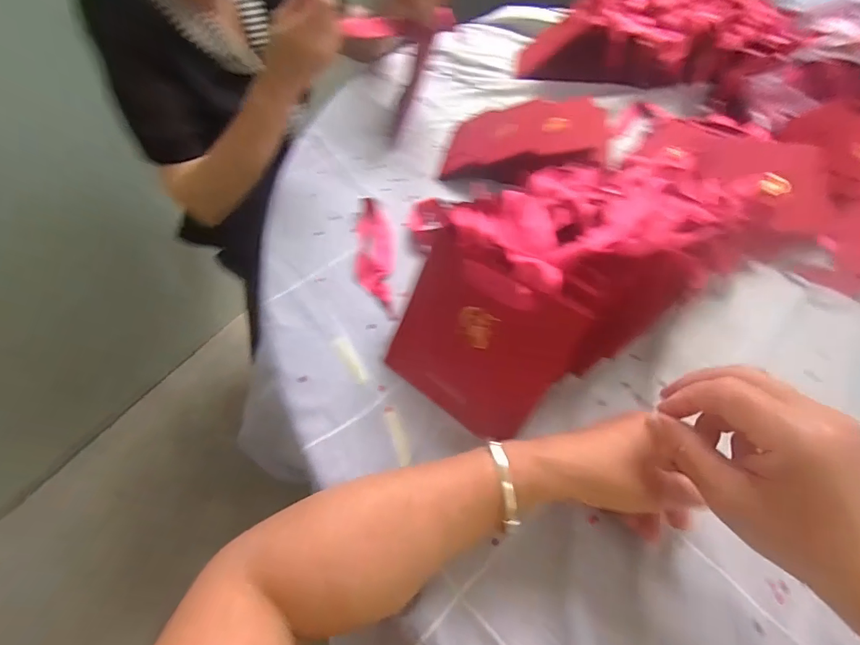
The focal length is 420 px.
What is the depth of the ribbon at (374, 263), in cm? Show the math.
Opposite edges: (366, 197), (391, 315)
Actual size ≈ 13.4 cm
Size in pixels = √((391 - 366)² + (315 - 197)²) = 121 px
Depth = focal length · actual size / size in pixels = 420 · 13.4 / 121 = 46.5 cm
